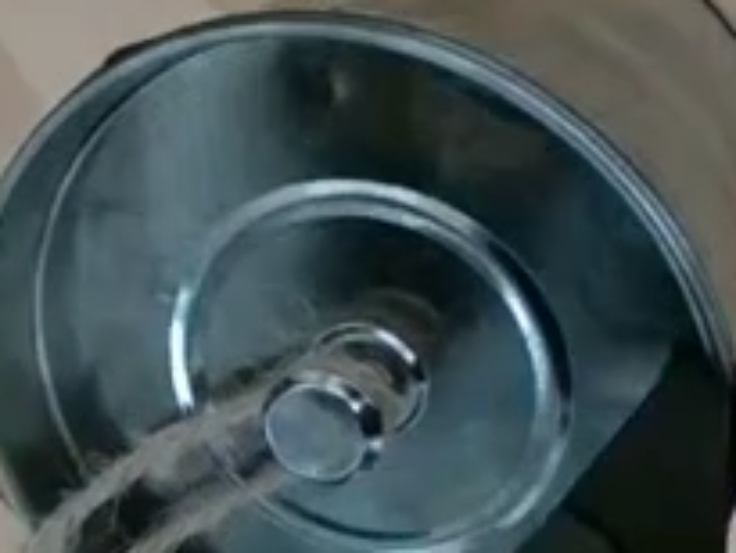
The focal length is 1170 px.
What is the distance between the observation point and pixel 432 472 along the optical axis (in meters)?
0.12

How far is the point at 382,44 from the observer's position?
0.11 m

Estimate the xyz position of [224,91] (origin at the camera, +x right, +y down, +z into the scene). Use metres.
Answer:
(-0.014, -0.019, 0.121)

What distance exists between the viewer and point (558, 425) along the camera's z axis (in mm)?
116

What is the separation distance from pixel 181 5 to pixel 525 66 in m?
0.17

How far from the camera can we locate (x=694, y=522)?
0.231 feet

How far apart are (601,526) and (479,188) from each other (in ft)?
0.16

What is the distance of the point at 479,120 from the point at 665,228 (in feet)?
0.07

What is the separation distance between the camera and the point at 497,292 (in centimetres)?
11.5

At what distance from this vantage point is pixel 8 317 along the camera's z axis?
137 millimetres

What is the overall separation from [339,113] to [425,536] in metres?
0.04

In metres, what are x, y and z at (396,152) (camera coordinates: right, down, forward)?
(0.003, -0.012, 0.116)

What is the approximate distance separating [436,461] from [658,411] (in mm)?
38

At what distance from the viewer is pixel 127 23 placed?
0.884ft

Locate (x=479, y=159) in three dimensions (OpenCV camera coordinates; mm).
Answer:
(11, -11, 113)

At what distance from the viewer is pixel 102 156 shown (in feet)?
0.42

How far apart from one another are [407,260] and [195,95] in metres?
0.03

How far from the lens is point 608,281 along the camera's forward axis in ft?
0.36
